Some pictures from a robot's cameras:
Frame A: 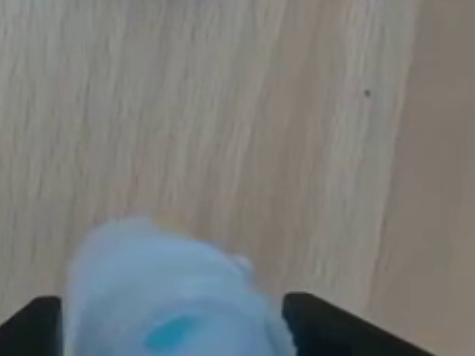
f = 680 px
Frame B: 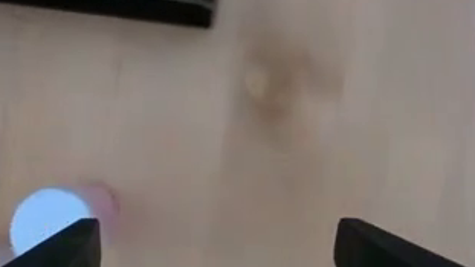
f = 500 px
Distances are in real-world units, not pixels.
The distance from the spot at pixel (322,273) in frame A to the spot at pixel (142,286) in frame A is 3 inches.
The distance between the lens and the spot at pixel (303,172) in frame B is 8 inches.
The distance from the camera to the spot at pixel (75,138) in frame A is 6 inches.
